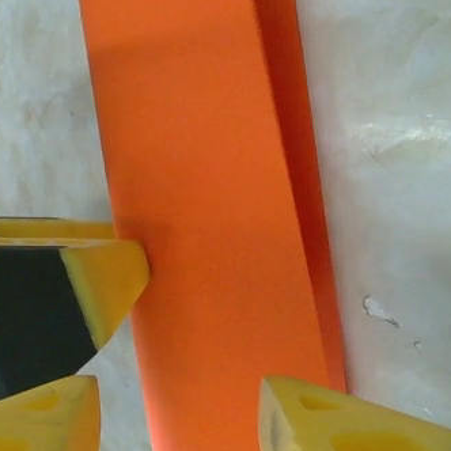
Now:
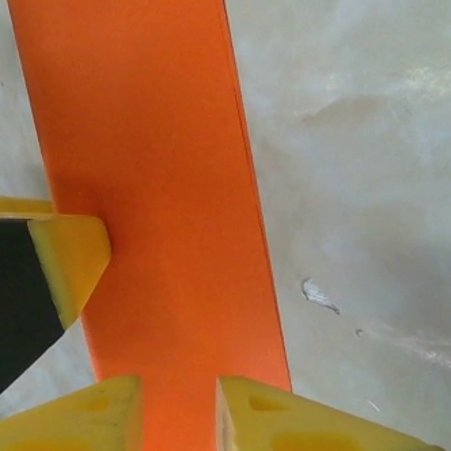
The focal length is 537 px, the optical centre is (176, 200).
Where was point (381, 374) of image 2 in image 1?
[436, 382]
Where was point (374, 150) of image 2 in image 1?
[437, 183]
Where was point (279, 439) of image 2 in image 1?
on the gripper
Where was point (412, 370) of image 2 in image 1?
out of view
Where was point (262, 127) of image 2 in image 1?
[333, 160]
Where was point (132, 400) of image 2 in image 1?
on the gripper
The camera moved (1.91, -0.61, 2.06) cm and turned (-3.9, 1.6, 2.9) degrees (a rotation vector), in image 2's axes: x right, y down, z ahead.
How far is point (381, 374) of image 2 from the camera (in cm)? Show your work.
In image 1: (436, 382)
Lens distortion: small
Without the rotation = (436, 382) rotated by (3.9, -1.6, -2.9) degrees = (421, 328)
Disparity in y = 328 - 374 = -46 px
Pixels from centre = 328 - 200 = 128 px
Depth = (focal length × move down - pixels from centre × move ahead) / disparity = (537 × (-0.61) - 128 × 2.06) / (-46) = (-327.57 - 263.68) / (-46) = -591.25 / (-46) = 12.9 cm
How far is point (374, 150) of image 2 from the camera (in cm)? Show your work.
In image 1: (437, 183)
Lens distortion: small
Without the rotation = (437, 183) rotated by (3.9, -1.6, -2.9) degrees = (418, 134)
Disparity in x = 418 - 374 = 44 px
Pixels from centre = 418 - 176 = 242 px
Depth = (focal length × move right - pixels from centre × move ahead) / disparity = (537 × 1.91 - 242 × 2.06) / 44 = (1025.67 - 498.52) / 44 = 527.15 / 44 = 12.0 cm
